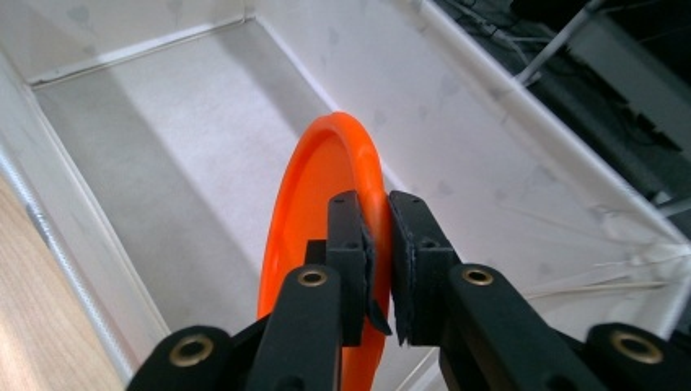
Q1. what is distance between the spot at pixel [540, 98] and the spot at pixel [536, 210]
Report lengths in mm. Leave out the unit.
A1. 1651

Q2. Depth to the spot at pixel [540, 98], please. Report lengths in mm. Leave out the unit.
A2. 1671

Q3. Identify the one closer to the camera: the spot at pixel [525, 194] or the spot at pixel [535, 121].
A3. spot at pixel [535, 121]

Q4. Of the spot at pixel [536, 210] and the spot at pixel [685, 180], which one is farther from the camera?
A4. spot at pixel [685, 180]

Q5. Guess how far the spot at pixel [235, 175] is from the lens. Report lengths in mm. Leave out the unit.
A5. 363

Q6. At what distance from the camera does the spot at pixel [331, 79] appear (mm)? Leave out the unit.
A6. 408

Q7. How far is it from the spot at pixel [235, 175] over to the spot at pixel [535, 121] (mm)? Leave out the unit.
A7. 274

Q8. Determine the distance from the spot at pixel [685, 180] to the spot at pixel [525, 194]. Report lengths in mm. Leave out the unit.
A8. 1978

